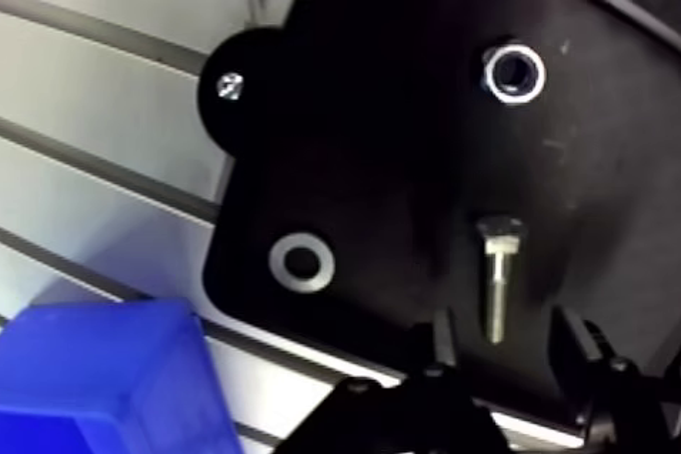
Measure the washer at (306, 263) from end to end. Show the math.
Physical size ≈ 2.3 cm
Endpoints: (270, 263), (334, 263)
Apparent size = 334 − 270 = 64 px
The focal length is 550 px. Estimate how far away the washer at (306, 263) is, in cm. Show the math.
Depth = focal length × physical size / apparent size = 550 × 2.3 / 64 = 19.8 cm
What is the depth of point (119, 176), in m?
0.18
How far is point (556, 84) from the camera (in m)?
0.16
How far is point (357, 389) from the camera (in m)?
0.13
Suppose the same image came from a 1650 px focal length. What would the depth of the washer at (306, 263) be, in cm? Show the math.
Depth = focal length × physical size / apparent size = 1650 × 2.3 / 64 = 59.3 cm
